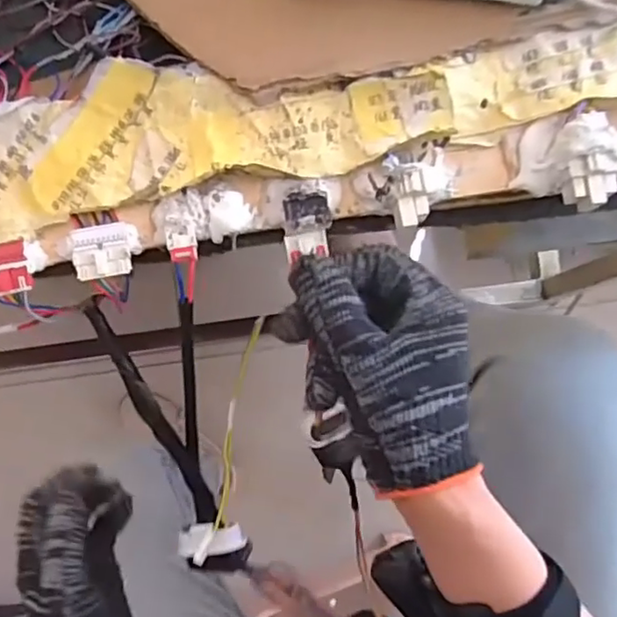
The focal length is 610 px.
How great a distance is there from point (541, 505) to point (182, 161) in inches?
11.34

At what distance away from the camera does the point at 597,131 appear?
0.305 meters

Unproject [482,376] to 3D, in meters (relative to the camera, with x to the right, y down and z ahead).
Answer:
(0.116, 0.047, 0.430)

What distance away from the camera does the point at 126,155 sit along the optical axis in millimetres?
301

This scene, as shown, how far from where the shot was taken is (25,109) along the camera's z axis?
11.62 inches

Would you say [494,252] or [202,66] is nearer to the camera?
[202,66]

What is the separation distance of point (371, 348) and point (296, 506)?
0.835m

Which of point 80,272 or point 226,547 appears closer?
point 80,272

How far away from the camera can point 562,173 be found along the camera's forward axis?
0.310 metres

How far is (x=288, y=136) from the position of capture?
0.309 m

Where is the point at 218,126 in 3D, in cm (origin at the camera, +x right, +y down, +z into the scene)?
(-4.5, -8.9, 30.7)

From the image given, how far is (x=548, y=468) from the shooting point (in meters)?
0.381

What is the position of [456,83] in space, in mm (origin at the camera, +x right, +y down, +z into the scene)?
(71, -109, 322)

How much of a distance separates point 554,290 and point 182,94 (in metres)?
0.702

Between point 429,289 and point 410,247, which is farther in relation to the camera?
point 410,247

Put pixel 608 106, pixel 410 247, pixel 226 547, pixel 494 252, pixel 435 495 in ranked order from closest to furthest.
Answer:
pixel 435 495, pixel 608 106, pixel 226 547, pixel 494 252, pixel 410 247

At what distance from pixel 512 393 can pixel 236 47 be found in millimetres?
263

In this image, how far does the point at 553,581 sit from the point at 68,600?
9.89 inches

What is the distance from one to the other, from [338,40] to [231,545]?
11.17 inches

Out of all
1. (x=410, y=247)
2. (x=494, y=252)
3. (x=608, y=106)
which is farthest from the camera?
(x=410, y=247)

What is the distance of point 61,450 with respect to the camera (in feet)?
3.448

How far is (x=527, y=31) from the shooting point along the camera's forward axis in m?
0.325

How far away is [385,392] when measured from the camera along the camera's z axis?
28.2 centimetres
